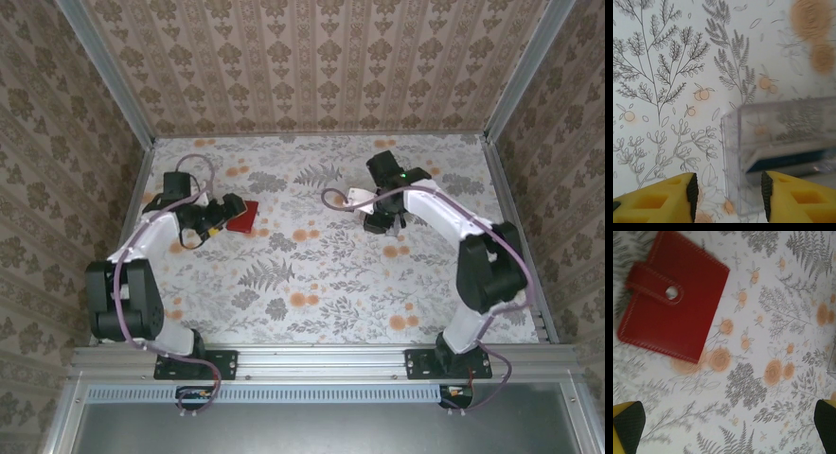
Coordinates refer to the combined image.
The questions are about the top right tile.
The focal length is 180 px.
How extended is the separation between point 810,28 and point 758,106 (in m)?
0.091

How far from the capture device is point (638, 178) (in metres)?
0.176

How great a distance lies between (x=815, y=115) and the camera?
0.197m

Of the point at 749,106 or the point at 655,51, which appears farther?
the point at 749,106

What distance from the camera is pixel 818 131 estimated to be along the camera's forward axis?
0.201m

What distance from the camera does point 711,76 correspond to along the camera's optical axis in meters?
0.168

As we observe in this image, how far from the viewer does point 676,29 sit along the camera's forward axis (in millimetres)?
155

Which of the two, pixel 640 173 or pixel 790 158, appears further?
pixel 640 173

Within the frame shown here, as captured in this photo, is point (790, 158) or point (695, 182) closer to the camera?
point (695, 182)

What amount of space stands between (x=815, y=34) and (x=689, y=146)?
0.168 m

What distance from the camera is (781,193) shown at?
0.067m

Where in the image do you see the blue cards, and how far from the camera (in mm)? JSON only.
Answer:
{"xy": [796, 160], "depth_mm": 133}

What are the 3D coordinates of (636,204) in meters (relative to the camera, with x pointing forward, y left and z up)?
(0.063, 0.030, -0.032)

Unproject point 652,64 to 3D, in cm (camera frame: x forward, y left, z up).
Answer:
(15.7, 6.2, 4.1)

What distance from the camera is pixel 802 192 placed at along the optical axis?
70 mm

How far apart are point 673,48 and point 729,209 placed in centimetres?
17.7

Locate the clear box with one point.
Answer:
(800, 126)

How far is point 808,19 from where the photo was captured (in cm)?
17.3

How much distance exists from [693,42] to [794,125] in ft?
0.435
